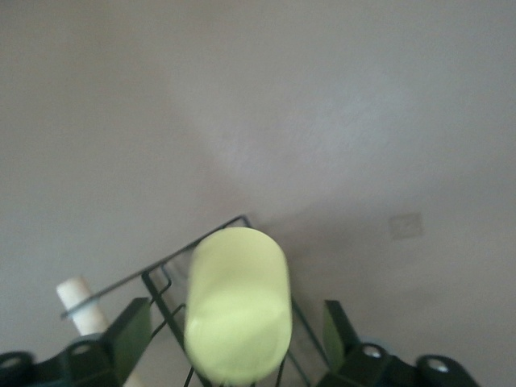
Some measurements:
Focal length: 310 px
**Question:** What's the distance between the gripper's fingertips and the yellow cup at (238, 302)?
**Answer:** Approximately 3 mm.

